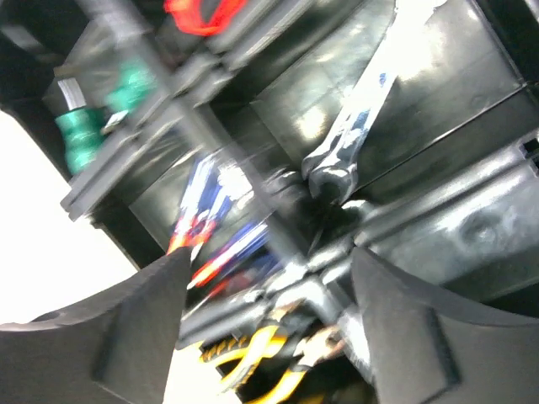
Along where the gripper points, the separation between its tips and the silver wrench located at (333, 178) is 9 cm.
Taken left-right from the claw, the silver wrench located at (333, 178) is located 5 cm right.
